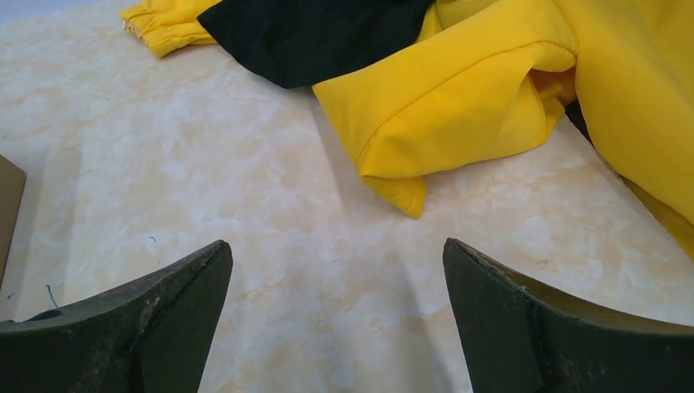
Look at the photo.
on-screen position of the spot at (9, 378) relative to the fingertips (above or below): below
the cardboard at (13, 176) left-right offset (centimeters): left 24.5
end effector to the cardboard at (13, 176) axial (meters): 0.101
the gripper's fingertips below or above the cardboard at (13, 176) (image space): below
